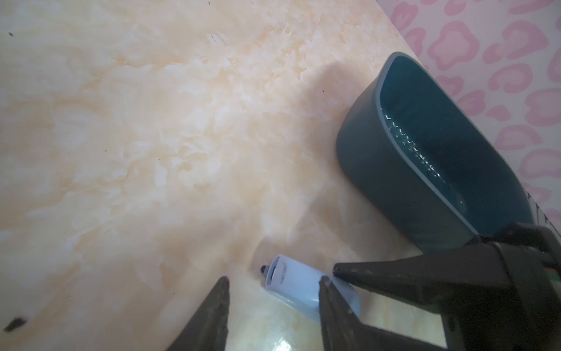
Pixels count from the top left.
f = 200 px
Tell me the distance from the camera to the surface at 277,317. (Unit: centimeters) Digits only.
13.6
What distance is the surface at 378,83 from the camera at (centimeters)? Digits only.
17.1
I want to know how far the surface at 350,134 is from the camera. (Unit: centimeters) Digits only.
19.0
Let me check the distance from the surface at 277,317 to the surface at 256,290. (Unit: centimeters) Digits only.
2.2
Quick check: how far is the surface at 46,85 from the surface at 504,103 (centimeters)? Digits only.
72.3
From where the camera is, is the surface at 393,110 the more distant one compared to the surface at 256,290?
yes
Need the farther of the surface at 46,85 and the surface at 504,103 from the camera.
surface at 504,103
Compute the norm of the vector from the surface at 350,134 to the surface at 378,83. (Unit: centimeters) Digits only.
4.6
